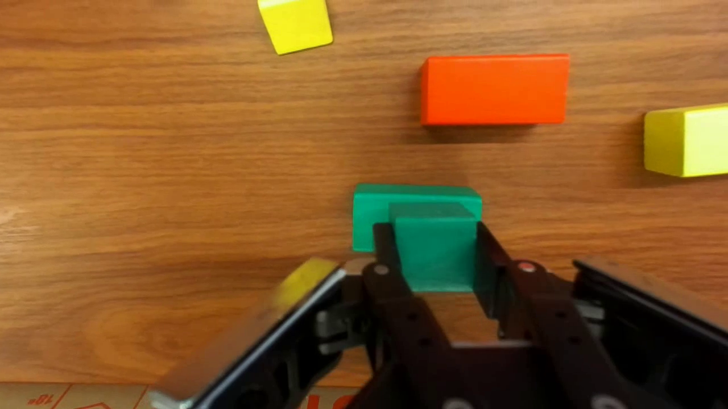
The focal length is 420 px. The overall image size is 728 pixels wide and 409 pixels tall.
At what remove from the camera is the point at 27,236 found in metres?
0.241

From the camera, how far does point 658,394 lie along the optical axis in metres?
0.103

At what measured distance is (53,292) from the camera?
0.809ft

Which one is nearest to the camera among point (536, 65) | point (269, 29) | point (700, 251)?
point (536, 65)

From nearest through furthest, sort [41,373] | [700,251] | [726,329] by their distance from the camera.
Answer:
[726,329]
[700,251]
[41,373]

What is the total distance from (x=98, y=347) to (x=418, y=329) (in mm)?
241

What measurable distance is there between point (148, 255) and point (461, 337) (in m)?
0.185

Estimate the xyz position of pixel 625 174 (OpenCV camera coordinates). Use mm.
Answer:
(135, -16, 215)

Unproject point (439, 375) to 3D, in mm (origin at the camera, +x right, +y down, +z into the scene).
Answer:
(14, 31, 76)

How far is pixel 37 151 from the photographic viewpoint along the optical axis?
0.758 feet

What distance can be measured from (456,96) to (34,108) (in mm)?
224

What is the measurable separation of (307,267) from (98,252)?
178 millimetres

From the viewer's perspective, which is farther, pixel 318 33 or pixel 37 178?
pixel 37 178

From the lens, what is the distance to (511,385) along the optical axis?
84 mm

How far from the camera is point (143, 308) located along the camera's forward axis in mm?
245

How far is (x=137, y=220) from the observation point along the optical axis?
235 mm

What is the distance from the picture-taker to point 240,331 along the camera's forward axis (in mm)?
98

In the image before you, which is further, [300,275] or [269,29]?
[269,29]

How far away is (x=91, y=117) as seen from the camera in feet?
0.740

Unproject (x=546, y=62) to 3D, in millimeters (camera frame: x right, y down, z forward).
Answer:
(78, -61, 177)

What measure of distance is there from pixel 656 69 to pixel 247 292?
0.242m

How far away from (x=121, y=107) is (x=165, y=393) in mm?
192

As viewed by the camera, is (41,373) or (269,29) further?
(41,373)
